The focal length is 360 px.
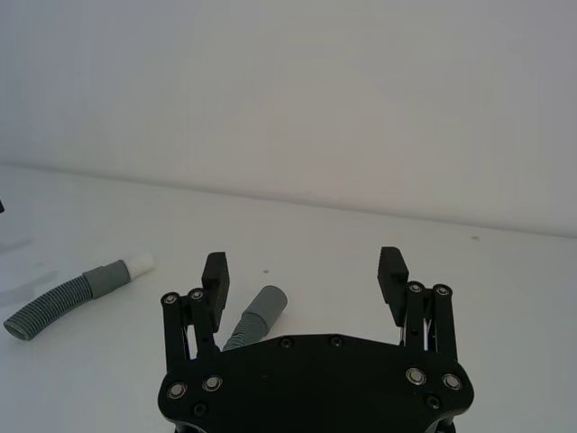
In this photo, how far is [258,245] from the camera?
43.4 cm

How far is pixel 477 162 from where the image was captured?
0.430 meters

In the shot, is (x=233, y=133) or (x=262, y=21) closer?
(x=262, y=21)

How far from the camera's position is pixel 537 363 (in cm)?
30.6

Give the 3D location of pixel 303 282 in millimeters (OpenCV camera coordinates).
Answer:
(14, 72, 385)

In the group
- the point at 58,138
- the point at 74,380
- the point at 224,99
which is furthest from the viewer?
the point at 58,138

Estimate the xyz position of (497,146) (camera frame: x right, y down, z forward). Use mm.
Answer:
(244, -82, 414)

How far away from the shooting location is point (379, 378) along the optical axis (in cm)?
10.5

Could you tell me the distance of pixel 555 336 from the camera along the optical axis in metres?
0.332

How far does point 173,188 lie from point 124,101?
142 mm

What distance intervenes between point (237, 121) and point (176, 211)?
0.151 m

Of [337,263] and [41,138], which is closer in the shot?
[337,263]

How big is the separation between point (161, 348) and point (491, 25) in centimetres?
44.4

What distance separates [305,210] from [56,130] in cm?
41.6

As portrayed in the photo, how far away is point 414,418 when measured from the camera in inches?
3.69

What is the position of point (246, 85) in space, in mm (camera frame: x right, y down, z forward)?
(-55, -165, 447)

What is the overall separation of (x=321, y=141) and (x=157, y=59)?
23.9cm

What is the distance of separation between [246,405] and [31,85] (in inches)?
24.16

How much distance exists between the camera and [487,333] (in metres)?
0.334

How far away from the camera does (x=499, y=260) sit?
1.395 feet

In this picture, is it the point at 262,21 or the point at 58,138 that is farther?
the point at 58,138

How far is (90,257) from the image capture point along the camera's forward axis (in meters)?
0.407

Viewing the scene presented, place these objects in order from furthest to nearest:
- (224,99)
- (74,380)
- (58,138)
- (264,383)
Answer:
(58,138) > (224,99) > (74,380) > (264,383)
